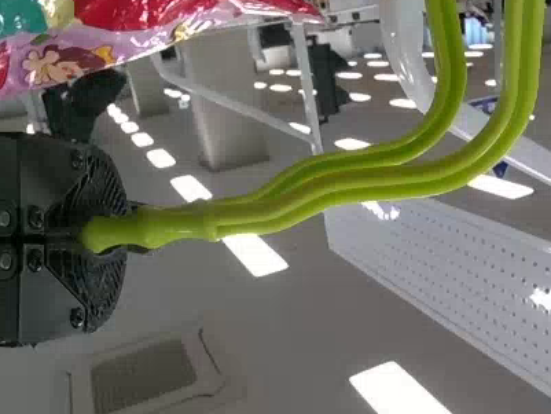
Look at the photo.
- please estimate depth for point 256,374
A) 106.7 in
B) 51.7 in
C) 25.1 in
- A) 106.7 in
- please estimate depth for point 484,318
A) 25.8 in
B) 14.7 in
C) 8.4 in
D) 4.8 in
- A) 25.8 in
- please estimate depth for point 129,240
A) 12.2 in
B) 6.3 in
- B) 6.3 in
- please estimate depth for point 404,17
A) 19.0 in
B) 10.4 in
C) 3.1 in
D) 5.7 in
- B) 10.4 in
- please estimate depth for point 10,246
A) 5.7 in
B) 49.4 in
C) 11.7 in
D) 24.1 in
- A) 5.7 in
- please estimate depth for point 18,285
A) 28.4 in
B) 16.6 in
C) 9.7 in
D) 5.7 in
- D) 5.7 in
